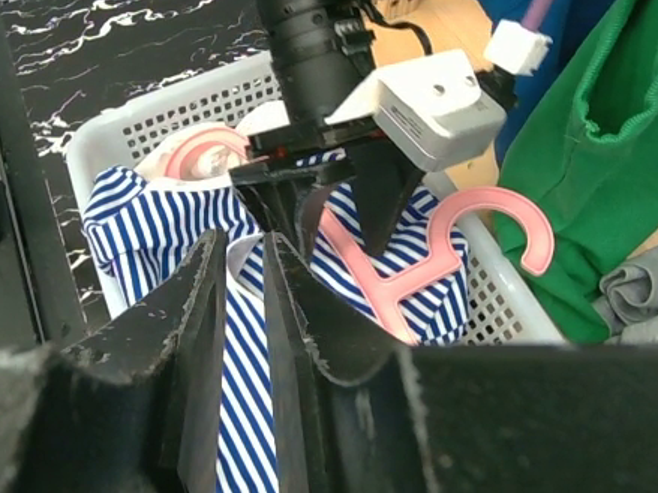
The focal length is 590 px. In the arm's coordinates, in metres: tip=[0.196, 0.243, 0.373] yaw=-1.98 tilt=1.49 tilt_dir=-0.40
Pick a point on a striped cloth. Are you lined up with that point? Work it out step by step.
Striped cloth: pixel (141, 227)
Where the gripper would land if lowered straight down: (262, 436)
Offset right in the picture ≈ -0.078 m
Offset up in the picture ≈ 0.127 m
Picture right, in the arm's axes = (cos(yaw), sin(yaw)) = (cos(-1.98), sin(-1.98)) = (-0.398, -0.917)
Picture up, in the arm's axes = (-sin(yaw), cos(yaw)) = (0.917, -0.398)
Move = offset right * picture right + offset up * picture up = -0.078 * (-0.398, -0.917) + 0.127 * (0.917, -0.398) = (0.148, 0.021) m
Goal = tip + move = (0.196, 0.243) + (0.148, 0.021) = (0.344, 0.264) m
Distance to move = sqrt(0.148^2 + 0.021^2) = 0.149 m
Lined up (within 0.02 m)? 0.149 >= 0.02, so no
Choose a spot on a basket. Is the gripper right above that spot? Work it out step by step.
Basket: pixel (225, 93)
Where the gripper would land if lowered straight down: (262, 436)
Offset right in the picture ≈ -0.027 m
Offset up in the picture ≈ 0.289 m
Picture right, in the arm's axes = (cos(yaw), sin(yaw)) = (cos(-1.98), sin(-1.98)) = (-0.398, -0.917)
Picture up, in the arm's axes = (-sin(yaw), cos(yaw)) = (0.917, -0.398)
Move = offset right * picture right + offset up * picture up = -0.027 * (-0.398, -0.917) + 0.289 * (0.917, -0.398) = (0.276, -0.090) m
Goal = tip + move = (0.196, 0.243) + (0.276, -0.090) = (0.472, 0.153) m
Distance to move = sqrt(0.276^2 + (-0.090)^2) = 0.290 m
Lined up (within 0.02 m)? 0.290 >= 0.02, so no
